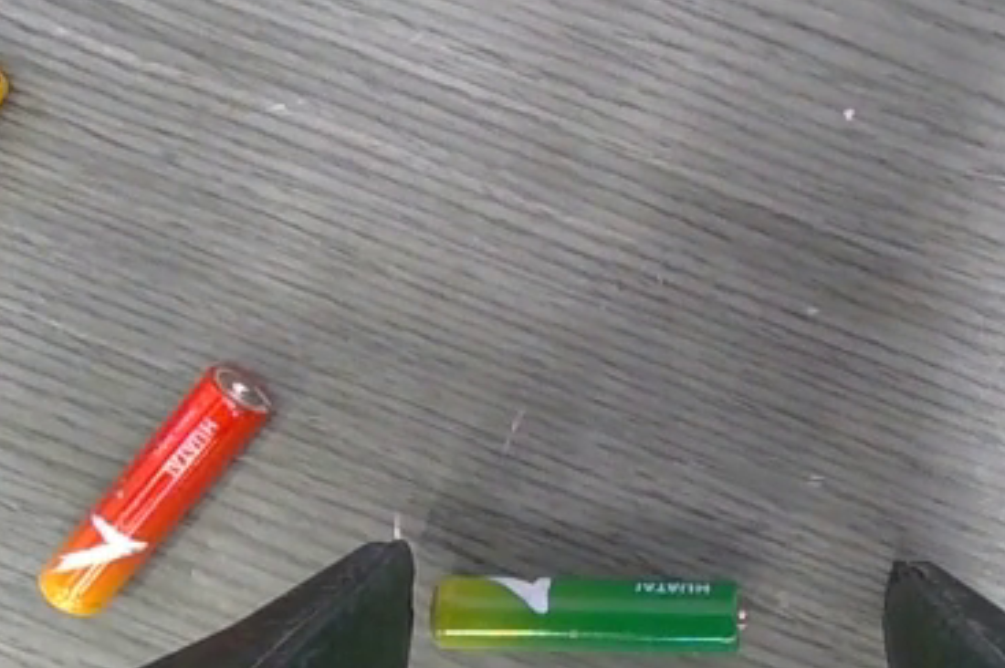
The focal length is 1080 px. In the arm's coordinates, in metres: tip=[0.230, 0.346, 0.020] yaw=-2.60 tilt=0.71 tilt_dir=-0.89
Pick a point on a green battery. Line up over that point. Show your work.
Green battery: at (633, 617)
Going straight down, the gripper lands at: (644, 582)
Offset right in the picture ~ -0.001 m
Offset up in the picture ~ -0.004 m
Picture right, in the arm's axes = (cos(yaw), sin(yaw)) = (cos(-2.60), sin(-2.60)) = (-0.857, -0.516)
Picture up, in the arm's axes = (-sin(yaw), cos(yaw)) = (0.516, -0.857)
Move = offset right * picture right + offset up * picture up = -0.001 * (-0.857, -0.516) + (-0.004) * (0.516, -0.857) = (-0.001, 0.004) m
Target = tip + move = (0.230, 0.346) + (-0.001, 0.004) = (0.229, 0.350) m
Length of the move = sqrt((-0.001)**2 + 0.004**2) = 0.004 m
Lined up before moving (within 0.02 m)? 0.004 < 0.02, so yes
